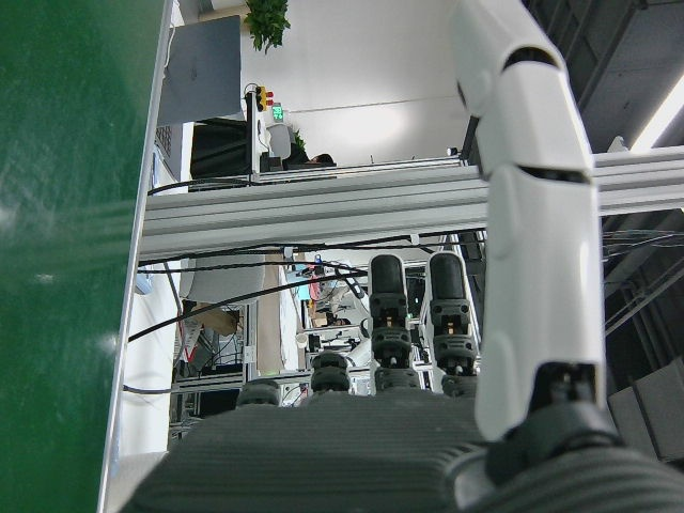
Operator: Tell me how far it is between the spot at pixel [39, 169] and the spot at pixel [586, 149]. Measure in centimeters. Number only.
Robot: 23.0
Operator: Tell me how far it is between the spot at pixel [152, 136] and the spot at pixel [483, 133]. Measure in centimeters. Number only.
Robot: 35.5
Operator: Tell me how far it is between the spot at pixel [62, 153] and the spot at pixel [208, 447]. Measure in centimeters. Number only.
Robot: 21.6
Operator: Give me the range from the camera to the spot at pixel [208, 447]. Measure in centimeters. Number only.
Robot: 8.7
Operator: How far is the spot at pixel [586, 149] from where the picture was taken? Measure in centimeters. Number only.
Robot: 8.0
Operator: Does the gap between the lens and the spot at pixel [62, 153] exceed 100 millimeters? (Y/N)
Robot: Y
